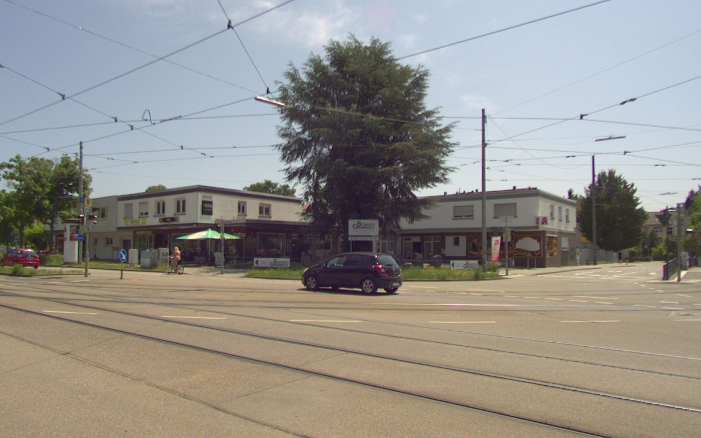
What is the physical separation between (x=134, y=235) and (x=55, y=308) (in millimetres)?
43966

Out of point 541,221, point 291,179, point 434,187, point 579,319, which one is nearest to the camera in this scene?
point 579,319

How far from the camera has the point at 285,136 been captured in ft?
146

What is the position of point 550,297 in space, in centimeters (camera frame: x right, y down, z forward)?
(647, 250, 1731)

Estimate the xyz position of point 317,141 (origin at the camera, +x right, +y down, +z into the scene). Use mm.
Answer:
(-2767, -6154, 41418)

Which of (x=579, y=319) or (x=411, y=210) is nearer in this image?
(x=579, y=319)

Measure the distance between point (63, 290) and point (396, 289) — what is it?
11906 mm

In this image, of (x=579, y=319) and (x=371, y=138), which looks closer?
(x=579, y=319)

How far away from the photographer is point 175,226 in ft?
148

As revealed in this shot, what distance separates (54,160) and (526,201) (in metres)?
45.4

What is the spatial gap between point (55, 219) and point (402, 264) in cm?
5194

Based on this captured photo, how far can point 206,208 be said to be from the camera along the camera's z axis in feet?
144

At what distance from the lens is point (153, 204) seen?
47208 mm

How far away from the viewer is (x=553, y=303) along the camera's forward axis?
616 inches

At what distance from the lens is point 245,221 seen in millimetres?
42447

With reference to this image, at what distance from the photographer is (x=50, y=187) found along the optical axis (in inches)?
1854

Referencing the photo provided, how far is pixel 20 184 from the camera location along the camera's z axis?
49585mm

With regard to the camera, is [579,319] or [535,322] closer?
[535,322]

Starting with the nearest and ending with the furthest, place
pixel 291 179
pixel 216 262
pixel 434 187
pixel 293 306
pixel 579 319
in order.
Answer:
pixel 579 319, pixel 293 306, pixel 216 262, pixel 434 187, pixel 291 179

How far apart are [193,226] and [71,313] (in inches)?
1316

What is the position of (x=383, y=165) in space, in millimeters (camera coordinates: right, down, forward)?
(2707, -4441, 43483)

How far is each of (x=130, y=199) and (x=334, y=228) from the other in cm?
2216

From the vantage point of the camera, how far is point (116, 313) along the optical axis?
1092 cm
